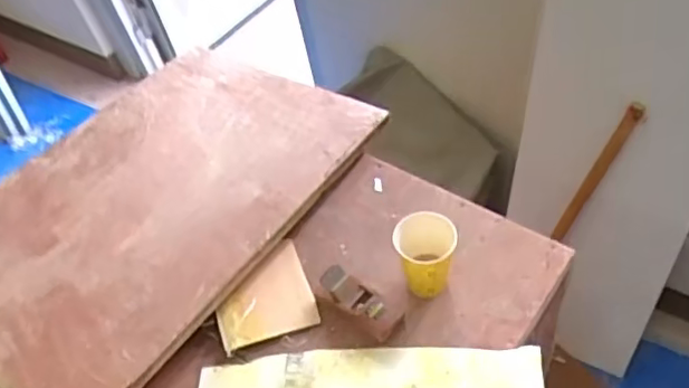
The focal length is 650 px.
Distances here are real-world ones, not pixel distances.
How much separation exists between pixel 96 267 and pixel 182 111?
29.9 cm

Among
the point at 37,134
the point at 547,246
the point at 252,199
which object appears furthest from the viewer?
the point at 37,134

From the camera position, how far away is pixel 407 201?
87.9 centimetres

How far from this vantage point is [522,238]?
0.815 metres

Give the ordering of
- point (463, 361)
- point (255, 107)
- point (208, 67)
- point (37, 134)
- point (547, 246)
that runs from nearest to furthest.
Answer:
point (463, 361), point (547, 246), point (255, 107), point (208, 67), point (37, 134)

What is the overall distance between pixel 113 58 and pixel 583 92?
1.836 metres

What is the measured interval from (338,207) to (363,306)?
181 millimetres

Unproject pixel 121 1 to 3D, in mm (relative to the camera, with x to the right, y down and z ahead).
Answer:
(-688, -601, 2318)

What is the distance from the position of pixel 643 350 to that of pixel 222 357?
109.1 cm

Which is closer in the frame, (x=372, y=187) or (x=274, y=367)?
(x=274, y=367)

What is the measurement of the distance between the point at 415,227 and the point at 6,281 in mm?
474

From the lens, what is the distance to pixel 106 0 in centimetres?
232.3

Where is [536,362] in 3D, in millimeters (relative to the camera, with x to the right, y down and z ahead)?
(216, 190, 695)

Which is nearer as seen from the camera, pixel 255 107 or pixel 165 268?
pixel 165 268

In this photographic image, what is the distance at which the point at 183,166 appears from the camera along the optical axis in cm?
95.0

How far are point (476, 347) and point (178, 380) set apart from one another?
337 millimetres

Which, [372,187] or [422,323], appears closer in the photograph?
[422,323]

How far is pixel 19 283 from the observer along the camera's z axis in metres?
0.814

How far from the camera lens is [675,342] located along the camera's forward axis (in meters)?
1.406

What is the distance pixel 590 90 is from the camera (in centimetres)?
110.8

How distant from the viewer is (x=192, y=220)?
86.9 cm

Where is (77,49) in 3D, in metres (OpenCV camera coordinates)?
(-0.891, -0.482, 2.510)

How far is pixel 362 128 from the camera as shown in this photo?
3.107 feet
